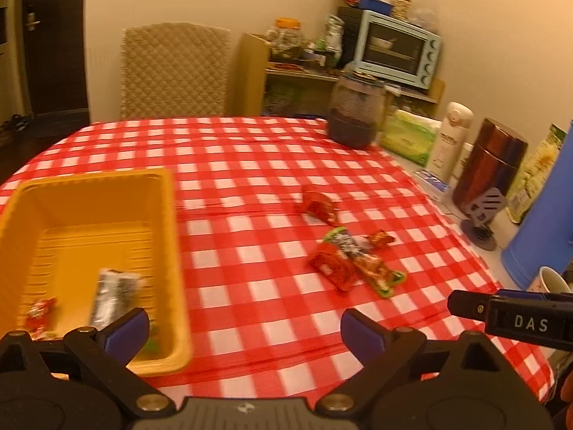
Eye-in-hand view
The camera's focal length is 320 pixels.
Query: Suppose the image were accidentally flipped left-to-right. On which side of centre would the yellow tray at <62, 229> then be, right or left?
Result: Right.
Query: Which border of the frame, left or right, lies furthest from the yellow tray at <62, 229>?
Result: Right.
